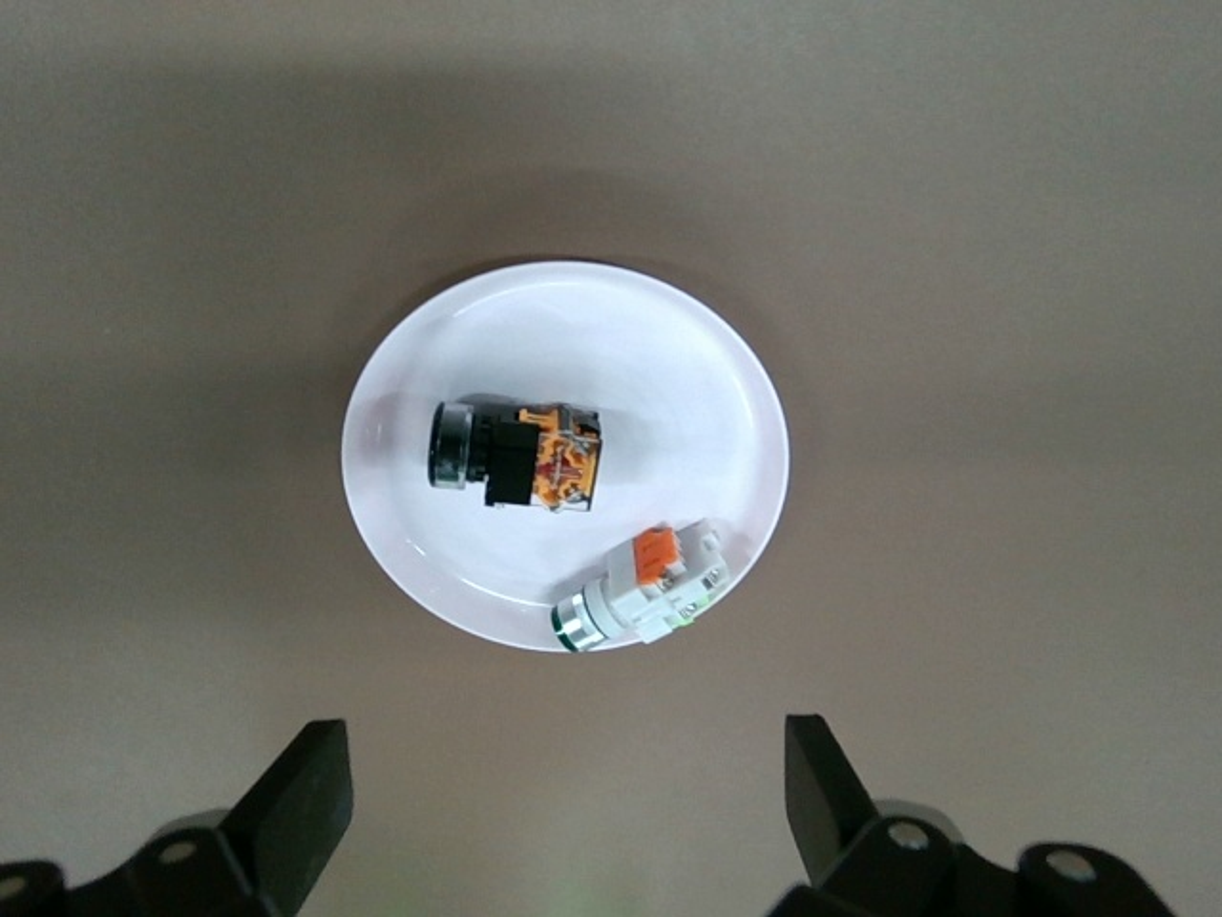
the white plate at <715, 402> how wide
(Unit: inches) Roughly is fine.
7 in

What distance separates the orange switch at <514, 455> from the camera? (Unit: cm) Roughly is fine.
29 cm

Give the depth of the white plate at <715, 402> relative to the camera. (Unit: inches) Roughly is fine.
12 in

